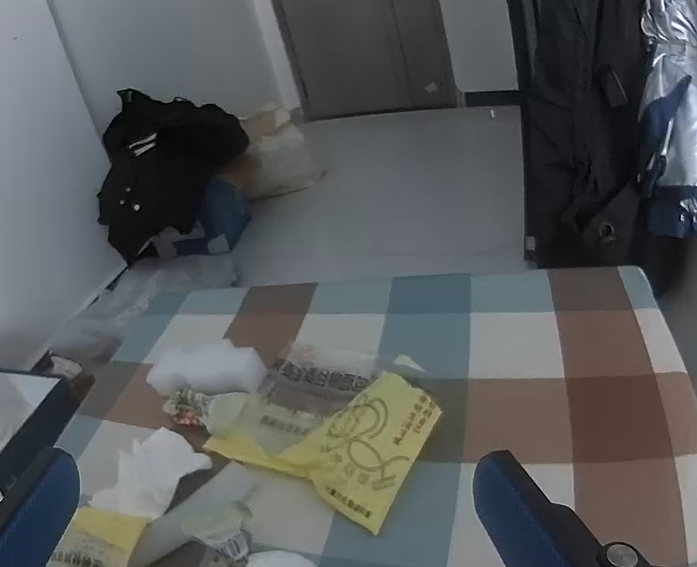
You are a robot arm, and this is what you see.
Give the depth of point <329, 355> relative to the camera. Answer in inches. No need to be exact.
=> 12 inches
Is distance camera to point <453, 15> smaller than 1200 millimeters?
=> no
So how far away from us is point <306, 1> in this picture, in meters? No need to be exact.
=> 2.20 meters
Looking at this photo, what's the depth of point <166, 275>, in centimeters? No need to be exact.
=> 113 centimeters
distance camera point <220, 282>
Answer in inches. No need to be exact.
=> 45 inches
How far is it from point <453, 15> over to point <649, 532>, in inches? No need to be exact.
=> 95 inches
